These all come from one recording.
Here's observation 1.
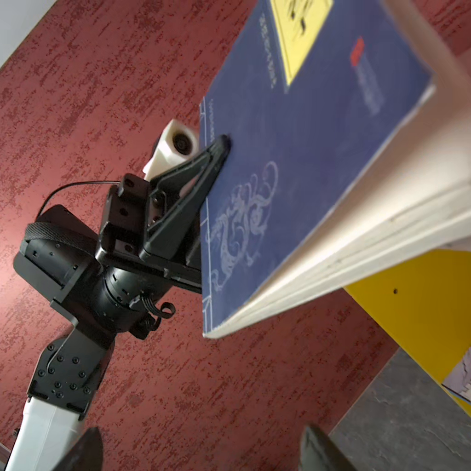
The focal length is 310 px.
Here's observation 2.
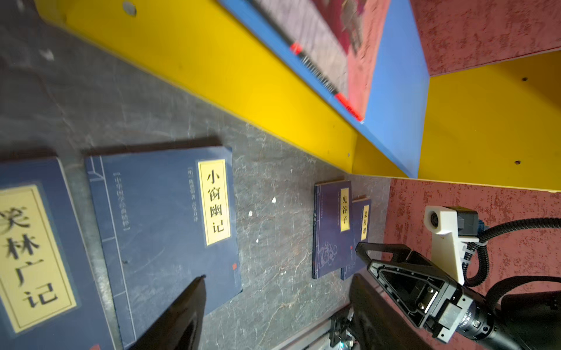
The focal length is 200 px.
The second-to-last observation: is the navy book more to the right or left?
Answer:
right
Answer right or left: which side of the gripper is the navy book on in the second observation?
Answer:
left
